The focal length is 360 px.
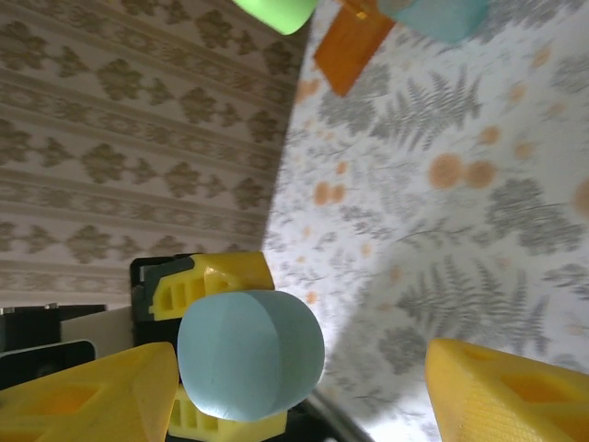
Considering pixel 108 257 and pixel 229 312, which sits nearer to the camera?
pixel 229 312

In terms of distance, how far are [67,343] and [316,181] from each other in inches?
18.41

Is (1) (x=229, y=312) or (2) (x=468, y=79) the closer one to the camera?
(1) (x=229, y=312)

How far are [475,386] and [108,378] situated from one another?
0.238ft

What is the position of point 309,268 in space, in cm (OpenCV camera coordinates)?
(2.0, 7.6, 57.1)

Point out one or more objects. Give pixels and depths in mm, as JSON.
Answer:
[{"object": "case", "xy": [248, 354], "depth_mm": 109}]

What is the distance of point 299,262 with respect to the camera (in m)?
0.595

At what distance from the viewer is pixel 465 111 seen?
0.384m

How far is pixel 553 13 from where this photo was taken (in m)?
0.324

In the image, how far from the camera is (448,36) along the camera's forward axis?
0.390m

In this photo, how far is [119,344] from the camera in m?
0.185

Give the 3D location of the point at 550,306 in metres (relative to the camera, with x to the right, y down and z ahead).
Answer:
(0.209, 0.070, 0.293)

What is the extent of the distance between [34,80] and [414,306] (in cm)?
62.6

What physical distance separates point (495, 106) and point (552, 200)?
0.112 meters

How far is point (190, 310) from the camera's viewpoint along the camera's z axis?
0.131 m

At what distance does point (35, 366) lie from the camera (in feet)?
0.477

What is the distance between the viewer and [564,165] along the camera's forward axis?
299 mm

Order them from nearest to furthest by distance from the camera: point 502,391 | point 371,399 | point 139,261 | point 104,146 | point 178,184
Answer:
point 502,391 → point 139,261 → point 371,399 → point 104,146 → point 178,184
